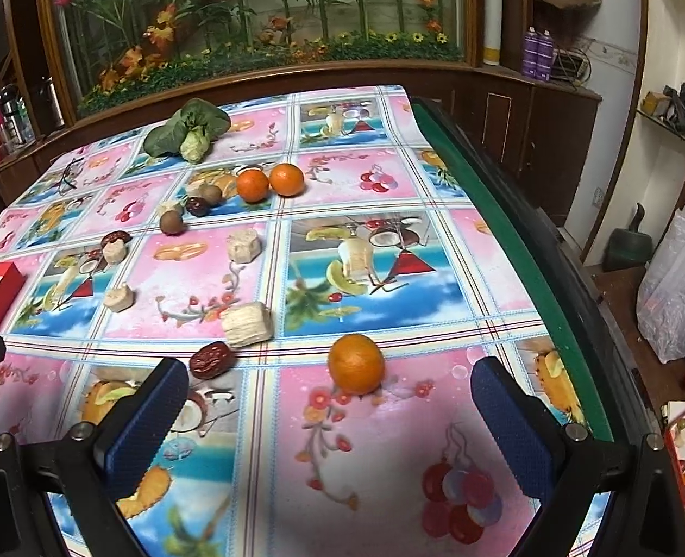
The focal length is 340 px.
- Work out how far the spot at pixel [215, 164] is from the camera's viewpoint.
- 39cm
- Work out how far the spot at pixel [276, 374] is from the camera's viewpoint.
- 18cm
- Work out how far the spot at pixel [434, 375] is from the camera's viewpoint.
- 17cm
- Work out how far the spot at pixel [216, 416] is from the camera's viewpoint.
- 16cm
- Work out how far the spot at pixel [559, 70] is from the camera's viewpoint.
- 90cm
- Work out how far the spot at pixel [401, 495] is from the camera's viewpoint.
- 13cm
